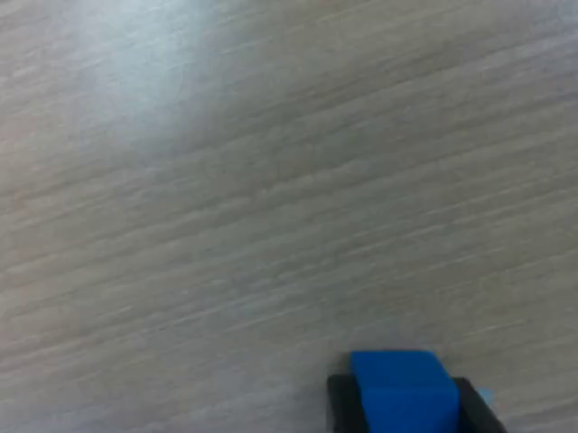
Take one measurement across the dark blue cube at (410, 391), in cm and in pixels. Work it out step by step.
Real size ≈ 2.5 cm
Endpoints: (359, 391), (458, 391)
Apparent size = 458 - 359 = 99 px
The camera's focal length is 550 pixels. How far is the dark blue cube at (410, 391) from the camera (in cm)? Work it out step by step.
Distance from the camera = focal length × real size / apparent size = 550 × 2.5 / 99 = 13.9 cm
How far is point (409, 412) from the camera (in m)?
0.140
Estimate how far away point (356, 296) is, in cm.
16.6
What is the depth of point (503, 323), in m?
0.164
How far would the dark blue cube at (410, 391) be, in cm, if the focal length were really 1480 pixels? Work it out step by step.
Distance from the camera = focal length × real size / apparent size = 1480 × 2.5 / 99 = 37.4 cm
